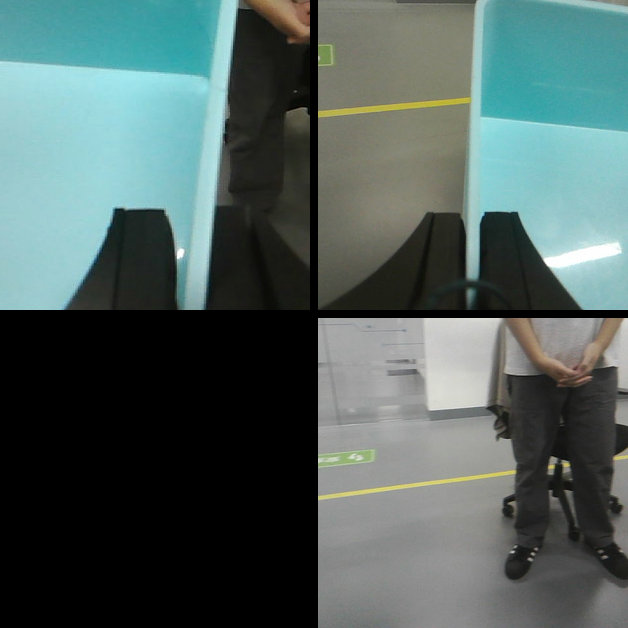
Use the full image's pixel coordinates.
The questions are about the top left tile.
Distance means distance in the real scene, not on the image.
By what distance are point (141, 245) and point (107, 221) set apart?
153 millimetres

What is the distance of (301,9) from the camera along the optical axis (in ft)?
2.529

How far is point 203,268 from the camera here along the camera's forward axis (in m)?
0.094

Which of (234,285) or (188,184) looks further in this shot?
(188,184)

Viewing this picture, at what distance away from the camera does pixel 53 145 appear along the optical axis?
0.847ft

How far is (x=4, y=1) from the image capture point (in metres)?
0.251

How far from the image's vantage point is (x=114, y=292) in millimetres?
87

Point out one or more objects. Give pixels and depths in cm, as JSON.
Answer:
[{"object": "bin", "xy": [36, 155], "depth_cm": 25.7}]

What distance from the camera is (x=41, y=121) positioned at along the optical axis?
0.855 ft

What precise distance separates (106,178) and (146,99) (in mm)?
49

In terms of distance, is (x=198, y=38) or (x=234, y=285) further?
(x=198, y=38)

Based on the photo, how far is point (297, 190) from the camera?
1.526m

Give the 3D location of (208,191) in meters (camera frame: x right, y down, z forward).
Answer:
(0.012, 0.009, 0.114)

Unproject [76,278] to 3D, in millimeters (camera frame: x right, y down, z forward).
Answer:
(-36, 57, 235)

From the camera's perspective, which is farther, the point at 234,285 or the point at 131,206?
the point at 131,206

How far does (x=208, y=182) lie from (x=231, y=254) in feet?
0.074

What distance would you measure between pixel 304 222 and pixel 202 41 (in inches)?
51.19

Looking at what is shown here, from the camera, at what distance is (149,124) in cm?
26.2
